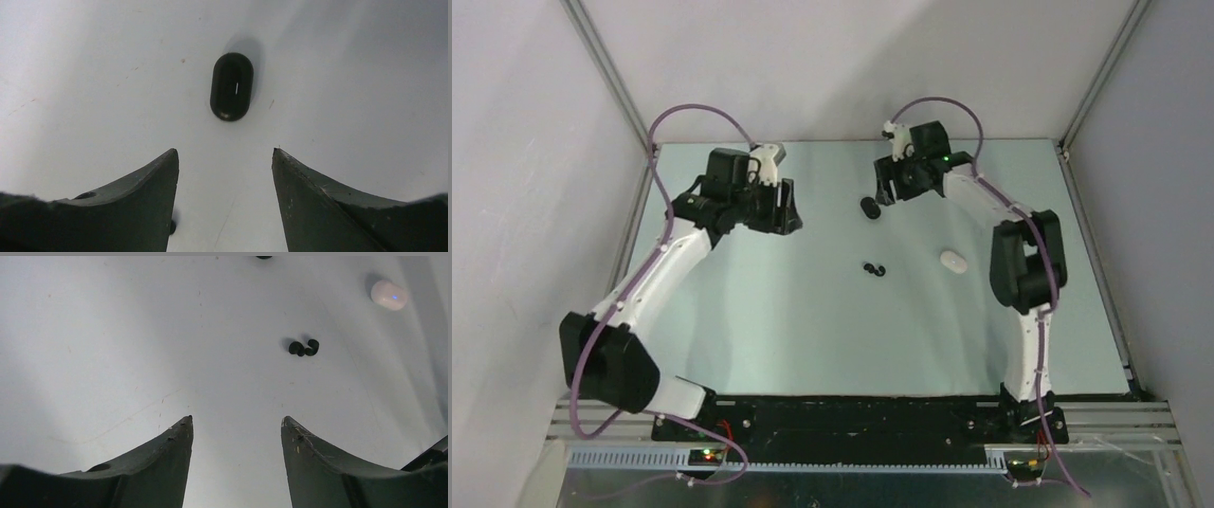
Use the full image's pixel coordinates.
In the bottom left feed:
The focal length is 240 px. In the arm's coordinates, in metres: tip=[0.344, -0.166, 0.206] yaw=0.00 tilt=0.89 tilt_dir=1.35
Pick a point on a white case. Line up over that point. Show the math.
White case: at (388, 295)
Spot straight below the gripper: (202, 403)
Offset right in the image ~ 0.304 m
Offset up in the image ~ 0.174 m
Image right, in the arm's axes = (cos(yaw), sin(yaw)) = (cos(0.00), sin(0.00)) = (1.000, 0.000)
Image up, in the arm's axes = (-sin(yaw), cos(yaw)) = (0.000, 1.000)
Move = offset right * image right + offset up * image up = 0.304 * (1.000, 0.000) + 0.174 * (0.000, 1.000) = (0.304, 0.174) m
Goal = tip + move = (0.344, -0.166) + (0.304, 0.174) = (0.648, 0.008) m
Distance to move = sqrt(0.304**2 + 0.174**2) = 0.350 m
Already lined up (within 0.02 m)? 0.350 >= 0.02, so no
